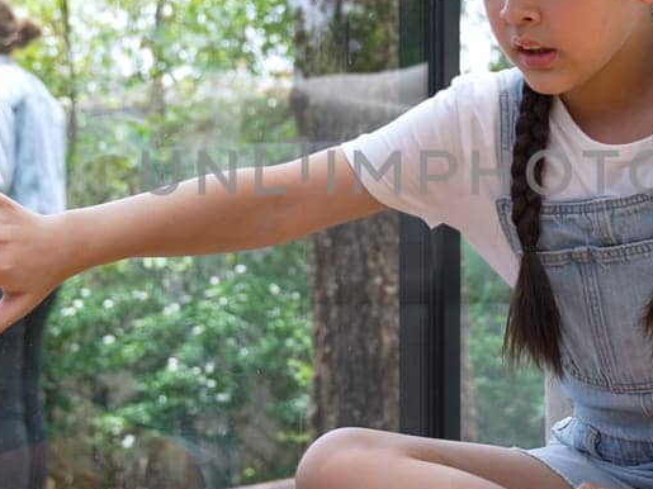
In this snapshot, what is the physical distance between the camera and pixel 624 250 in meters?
1.68

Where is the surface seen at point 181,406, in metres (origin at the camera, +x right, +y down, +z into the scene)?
(-0.17, 0.19, 2.02)

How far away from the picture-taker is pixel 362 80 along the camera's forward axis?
7.09 feet

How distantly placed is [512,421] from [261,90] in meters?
0.62

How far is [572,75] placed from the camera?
161 cm

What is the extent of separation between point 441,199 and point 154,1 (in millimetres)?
478

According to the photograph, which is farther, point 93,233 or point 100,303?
point 100,303

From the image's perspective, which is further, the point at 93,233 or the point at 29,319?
the point at 29,319

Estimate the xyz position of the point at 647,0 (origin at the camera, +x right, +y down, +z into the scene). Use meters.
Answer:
(0.32, -0.24, 1.68)

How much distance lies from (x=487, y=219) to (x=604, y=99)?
0.17 metres

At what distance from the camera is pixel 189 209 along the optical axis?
64.4 inches

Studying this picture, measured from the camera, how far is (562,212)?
170 cm

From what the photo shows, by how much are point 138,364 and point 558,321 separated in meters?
0.54

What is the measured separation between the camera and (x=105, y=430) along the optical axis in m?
1.94

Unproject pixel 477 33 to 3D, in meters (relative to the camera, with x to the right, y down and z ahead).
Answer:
(0.21, -0.29, 2.31)

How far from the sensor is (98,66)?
205cm

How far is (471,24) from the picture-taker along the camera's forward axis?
2305mm

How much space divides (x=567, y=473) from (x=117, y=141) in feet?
2.17

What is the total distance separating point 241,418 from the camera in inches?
81.4

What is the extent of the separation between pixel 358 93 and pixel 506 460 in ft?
1.93
